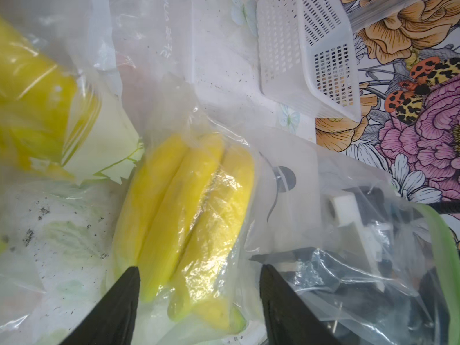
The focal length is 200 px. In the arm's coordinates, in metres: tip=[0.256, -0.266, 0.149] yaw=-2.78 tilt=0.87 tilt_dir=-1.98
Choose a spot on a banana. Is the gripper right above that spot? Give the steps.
Banana: pixel (182, 202)
Spot straight below the gripper: (139, 243)
Offset right in the picture ≈ 0.023 m
Offset up in the picture ≈ 0.031 m
Picture right, in the arm's axes = (cos(yaw), sin(yaw)) = (cos(-2.78), sin(-2.78)) = (-0.935, -0.354)
Picture up, in the arm's axes = (-sin(yaw), cos(yaw)) = (0.354, -0.935)
Move = offset right × picture right + offset up × picture up = 0.023 × (-0.935, -0.354) + 0.031 × (0.354, -0.935) = (-0.011, -0.037) m
New position = tip + move = (0.256, -0.266) + (-0.011, -0.037) = (0.245, -0.303) m
Length of the move = √((-0.011)² + (-0.037)²) = 0.039 m
Lined up (within 0.02 m)? 0.039 ≥ 0.02, so no
